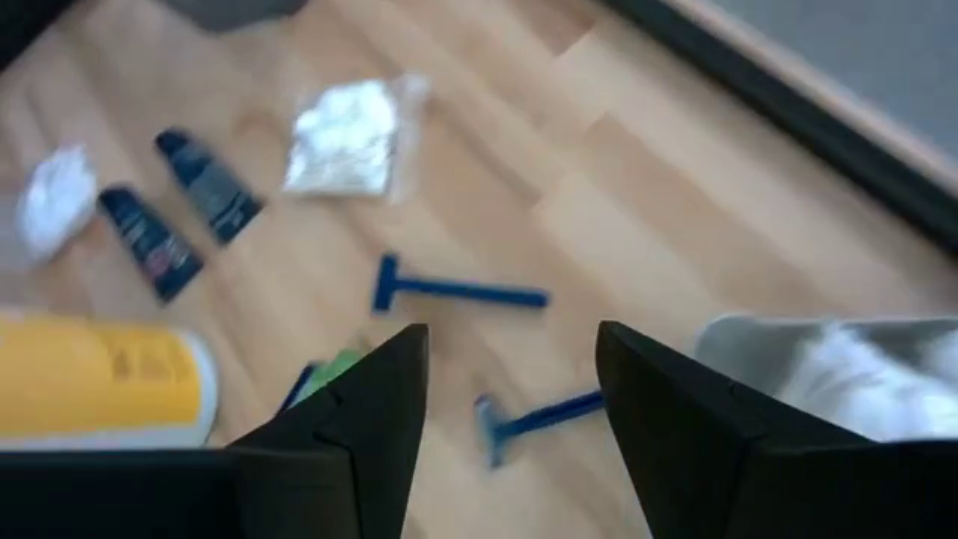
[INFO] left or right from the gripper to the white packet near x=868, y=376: right
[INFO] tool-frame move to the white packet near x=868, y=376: right 15.0 cm / down 5.6 cm / forward 7.3 cm
